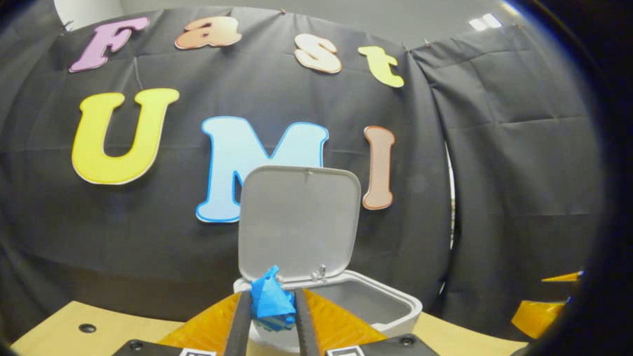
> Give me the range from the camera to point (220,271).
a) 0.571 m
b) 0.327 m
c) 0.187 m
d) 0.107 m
a)
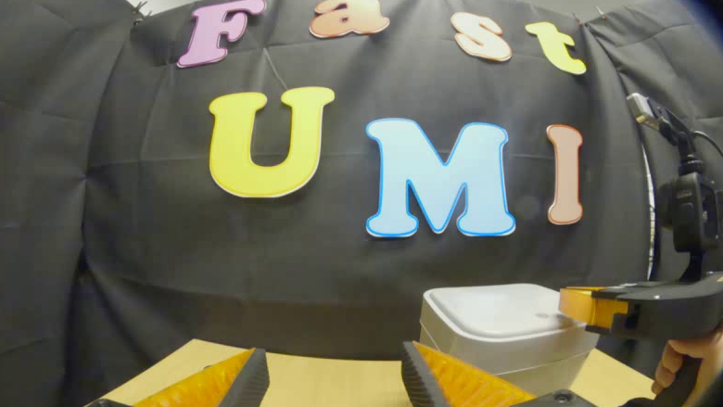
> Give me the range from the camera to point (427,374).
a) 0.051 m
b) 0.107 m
b)
